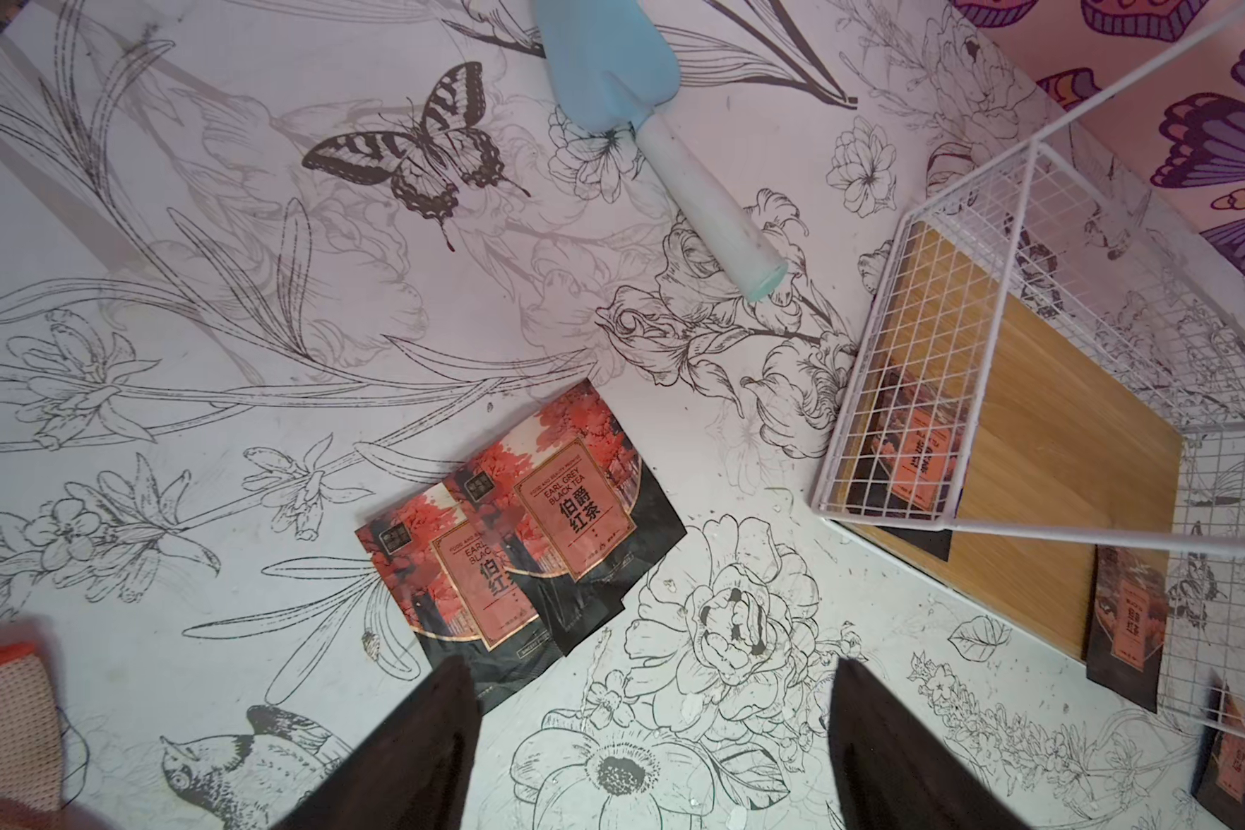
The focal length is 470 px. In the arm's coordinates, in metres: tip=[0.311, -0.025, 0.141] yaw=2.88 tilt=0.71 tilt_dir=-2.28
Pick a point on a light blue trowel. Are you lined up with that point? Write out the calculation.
Light blue trowel: at (609, 57)
Spot straight below the gripper: (559, 582)
Gap right in the picture ≈ 0.018 m
Gap up in the picture ≈ 0.246 m
Picture right, in the arm's axes = (cos(yaw), sin(yaw)) = (cos(2.88), sin(2.88)) = (-0.966, 0.259)
Picture up, in the arm's axes = (-sin(yaw), cos(yaw)) = (-0.259, -0.966)
Move = gap right · picture right + gap up · picture up = 0.018 · (-0.966, 0.259) + 0.246 · (-0.259, -0.966) = (-0.081, -0.233) m
New position = tip + move = (0.311, -0.025) + (-0.081, -0.233) = (0.230, -0.258) m
Distance to move = √((-0.081)² + (-0.233)²) = 0.247 m
Lined up (within 0.02 m)? 0.247 ≥ 0.02, so no
